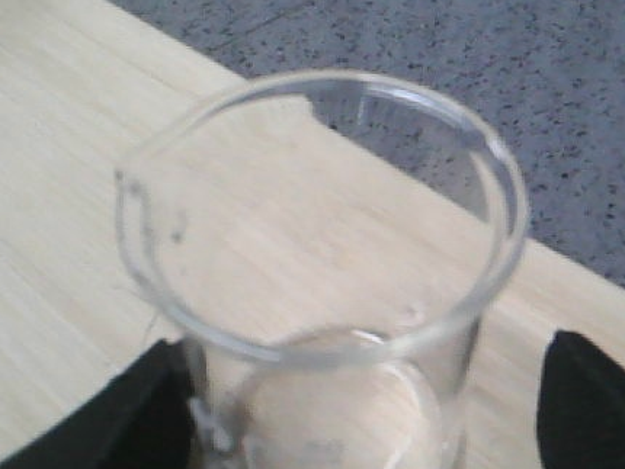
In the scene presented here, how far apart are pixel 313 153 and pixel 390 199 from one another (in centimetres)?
2.6

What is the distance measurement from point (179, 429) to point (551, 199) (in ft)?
0.424

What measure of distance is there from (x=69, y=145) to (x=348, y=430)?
0.353ft

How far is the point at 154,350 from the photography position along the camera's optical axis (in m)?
0.110

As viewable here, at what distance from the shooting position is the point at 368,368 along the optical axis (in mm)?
138

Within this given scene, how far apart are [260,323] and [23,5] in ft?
0.497

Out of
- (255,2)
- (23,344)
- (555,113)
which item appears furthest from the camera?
(255,2)

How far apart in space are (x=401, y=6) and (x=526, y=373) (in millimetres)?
179

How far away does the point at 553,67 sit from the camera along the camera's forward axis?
9.56 inches

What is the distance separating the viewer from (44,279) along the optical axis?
159 mm

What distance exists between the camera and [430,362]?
0.455 ft

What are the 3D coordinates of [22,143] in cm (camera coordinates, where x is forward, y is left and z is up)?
(19.0, 7.4, 2.4)

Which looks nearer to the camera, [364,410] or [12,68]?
[364,410]

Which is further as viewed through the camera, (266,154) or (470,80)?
(470,80)

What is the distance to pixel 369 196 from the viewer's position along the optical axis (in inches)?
6.76

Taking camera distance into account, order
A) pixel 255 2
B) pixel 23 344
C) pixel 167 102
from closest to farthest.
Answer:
1. pixel 23 344
2. pixel 167 102
3. pixel 255 2

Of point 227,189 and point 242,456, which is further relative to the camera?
point 227,189

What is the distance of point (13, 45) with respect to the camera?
0.726ft

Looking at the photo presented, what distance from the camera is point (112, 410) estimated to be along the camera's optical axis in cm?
9.3

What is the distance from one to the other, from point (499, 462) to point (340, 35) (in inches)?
6.95

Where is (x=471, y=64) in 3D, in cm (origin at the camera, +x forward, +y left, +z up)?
(24.5, -5.6, 6.0)

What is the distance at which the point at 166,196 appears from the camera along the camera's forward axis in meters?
0.171

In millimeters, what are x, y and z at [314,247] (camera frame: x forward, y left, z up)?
(161, -1, -3)
